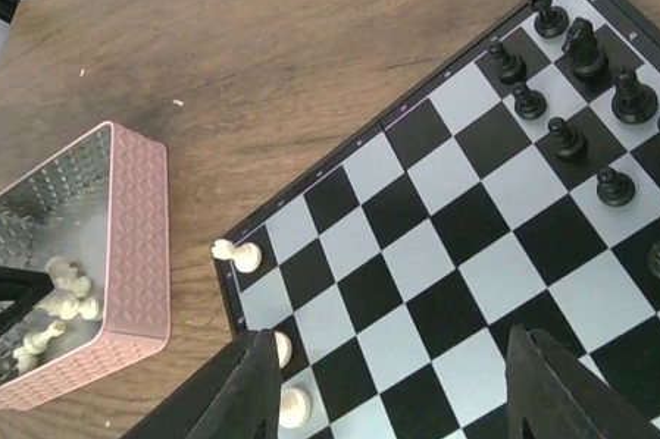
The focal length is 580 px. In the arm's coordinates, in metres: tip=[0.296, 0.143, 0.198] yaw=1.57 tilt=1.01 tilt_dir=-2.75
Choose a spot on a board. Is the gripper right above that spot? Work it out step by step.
Board: at (441, 231)
Where the gripper would land: (607, 411)
Gap right in the image ≈ -0.068 m
Gap up in the image ≈ 0.085 m
Image right, in the arm's axes = (cos(yaw), sin(yaw)) = (cos(1.57), sin(1.57)) = (0.001, 1.000)
Image up, in the arm's axes = (-sin(yaw), cos(yaw)) = (-1.000, 0.001)
Move = gap right × image right + gap up × image up = -0.068 × (0.001, 1.000) + 0.085 × (-1.000, 0.001) = (-0.085, -0.068) m
Target = tip + move = (0.296, 0.143) + (-0.085, -0.068) = (0.211, 0.075) m
Distance to move = √((-0.085)² + (-0.068)²) = 0.109 m
Lined up (within 0.02 m)? 0.109 ≥ 0.02, so no
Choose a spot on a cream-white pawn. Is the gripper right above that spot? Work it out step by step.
Cream-white pawn: at (294, 401)
Where the gripper would land: (607, 411)
Gap right in the image ≈ -0.149 m
Gap up in the image ≈ 0.007 m
Image right, in the arm's axes = (cos(yaw), sin(yaw)) = (cos(1.57), sin(1.57)) = (0.001, 1.000)
Image up, in the arm's axes = (-sin(yaw), cos(yaw)) = (-1.000, 0.001)
Move = gap right × image right + gap up × image up = -0.149 × (0.001, 1.000) + 0.007 × (-1.000, 0.001) = (-0.007, -0.149) m
Target = tip + move = (0.296, 0.143) + (-0.007, -0.149) = (0.289, -0.006) m
Distance to move = √((-0.007)² + (-0.149)²) = 0.149 m
Lined up (within 0.02 m)? 0.149 ≥ 0.02, so no
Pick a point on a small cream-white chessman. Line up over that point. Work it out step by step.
Small cream-white chessman: at (246, 254)
Where the gripper would land: (607, 411)
Gap right in the image ≈ -0.192 m
Gap up in the image ≈ 0.089 m
Image right, in the arm's axes = (cos(yaw), sin(yaw)) = (cos(1.57), sin(1.57)) = (0.001, 1.000)
Image up, in the arm's axes = (-sin(yaw), cos(yaw)) = (-1.000, 0.001)
Move = gap right × image right + gap up × image up = -0.192 × (0.001, 1.000) + 0.089 × (-1.000, 0.001) = (-0.089, -0.192) m
Target = tip + move = (0.296, 0.143) + (-0.089, -0.192) = (0.207, -0.049) m
Distance to move = √((-0.089)² + (-0.192)²) = 0.212 m
Lined up before the move (within 0.02 m)? 0.212 ≥ 0.02, so no
